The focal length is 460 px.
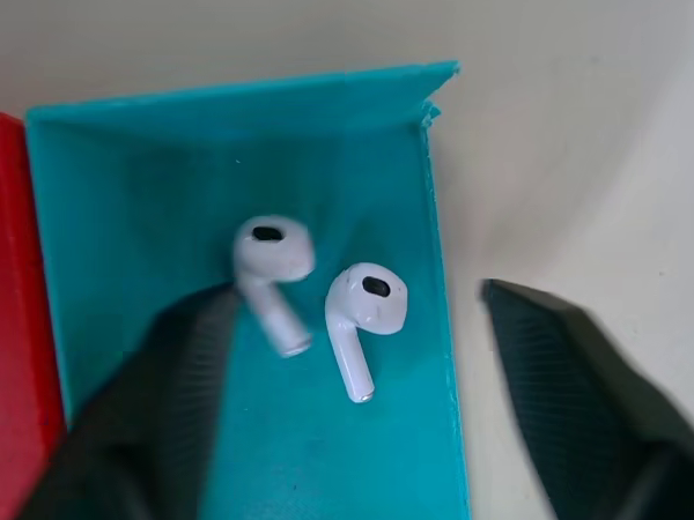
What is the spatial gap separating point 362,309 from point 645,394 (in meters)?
0.054

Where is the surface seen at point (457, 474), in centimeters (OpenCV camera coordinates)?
(2.9, 5.6, 11.9)

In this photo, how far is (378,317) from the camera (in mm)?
101

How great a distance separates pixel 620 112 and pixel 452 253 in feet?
0.181

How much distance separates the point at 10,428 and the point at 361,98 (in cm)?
9.0

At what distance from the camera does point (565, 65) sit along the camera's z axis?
11.2 centimetres

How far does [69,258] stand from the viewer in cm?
8.5

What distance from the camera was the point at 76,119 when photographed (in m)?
0.078

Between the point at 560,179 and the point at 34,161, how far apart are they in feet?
0.375

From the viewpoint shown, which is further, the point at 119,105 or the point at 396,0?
the point at 396,0

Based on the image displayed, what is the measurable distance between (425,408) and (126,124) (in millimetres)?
94

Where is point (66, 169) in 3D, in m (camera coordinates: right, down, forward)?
(-0.054, -0.017, 0.086)

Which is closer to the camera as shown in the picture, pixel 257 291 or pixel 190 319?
pixel 190 319

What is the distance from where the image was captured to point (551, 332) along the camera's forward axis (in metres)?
0.074

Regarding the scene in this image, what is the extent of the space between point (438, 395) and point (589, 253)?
5.3 cm

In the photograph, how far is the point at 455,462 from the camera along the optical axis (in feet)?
0.388

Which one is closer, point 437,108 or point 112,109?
point 112,109

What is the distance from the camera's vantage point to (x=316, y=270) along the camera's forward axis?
0.362 feet

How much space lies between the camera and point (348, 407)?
0.384 ft

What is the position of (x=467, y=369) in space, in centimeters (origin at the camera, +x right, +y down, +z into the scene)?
(3.0, 2.8, 11.6)

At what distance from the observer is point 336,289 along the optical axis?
0.105m
